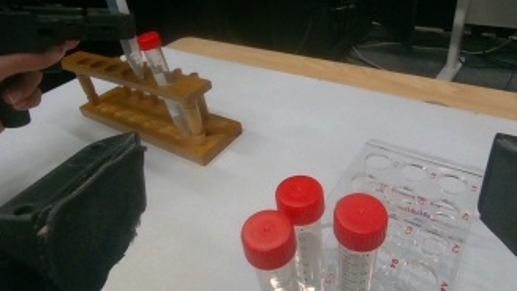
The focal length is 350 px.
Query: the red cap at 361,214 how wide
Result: 20 mm
